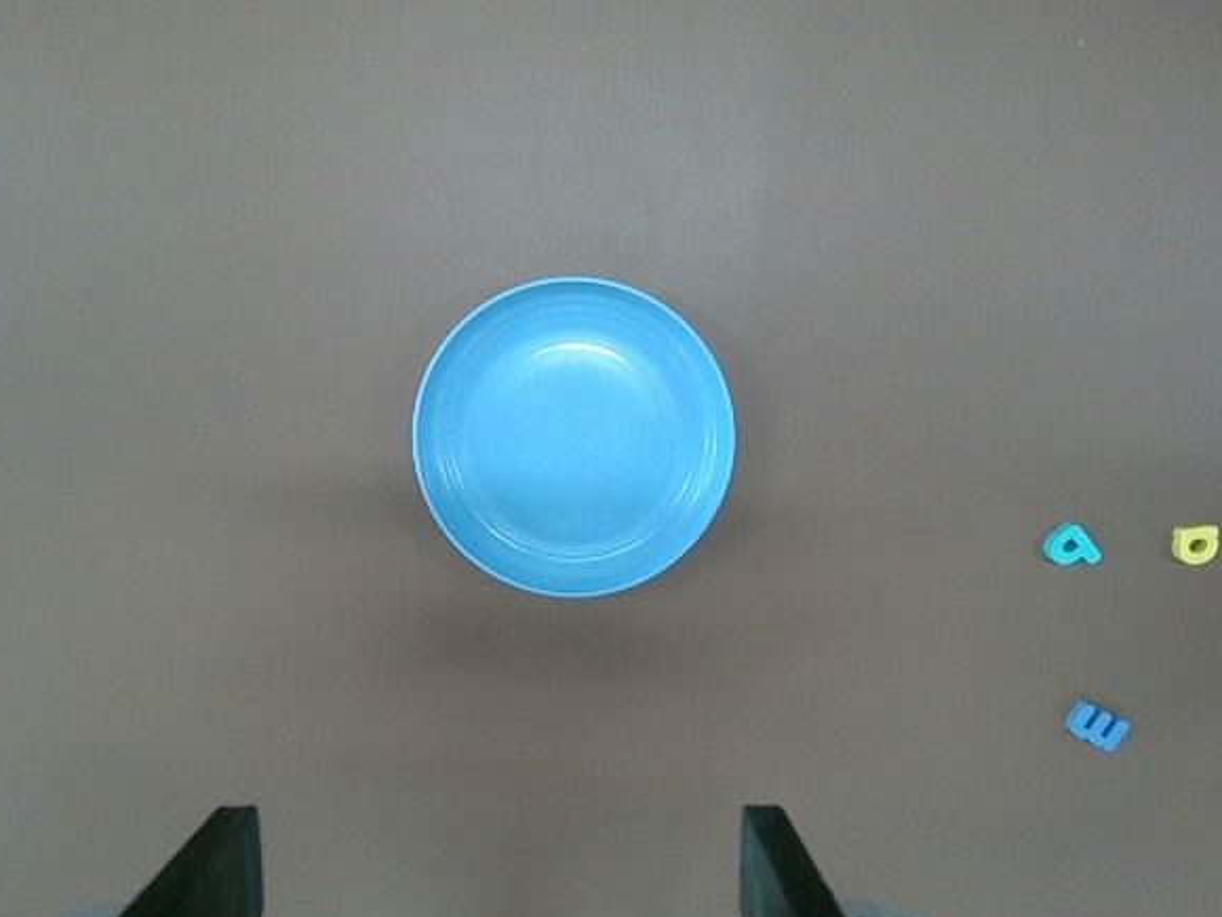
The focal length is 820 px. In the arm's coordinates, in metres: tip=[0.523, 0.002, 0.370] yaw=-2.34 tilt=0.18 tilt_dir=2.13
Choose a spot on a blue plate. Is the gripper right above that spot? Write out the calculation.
Blue plate: at (574, 437)
Going straight down, the gripper lands at: (561, 464)
Error right in the picture ≈ 0.007 m
Error up in the picture ≈ 0.017 m
Picture right, in the arm's axes = (cos(yaw), sin(yaw)) = (cos(-2.34), sin(-2.34)) = (-0.696, -0.718)
Picture up, in the arm's axes = (-sin(yaw), cos(yaw)) = (0.718, -0.696)
Move = error right × picture right + error up × picture up = 0.007 × (-0.696, -0.718) + 0.017 × (0.718, -0.696) = (0.007, -0.017) m
Target = tip + move = (0.523, 0.002) + (0.007, -0.017) = (0.530, -0.015) m
Distance to move = √(0.007² + (-0.017)²) = 0.018 m
Lined up (within 0.02 m)? 0.018 < 0.02, so yes
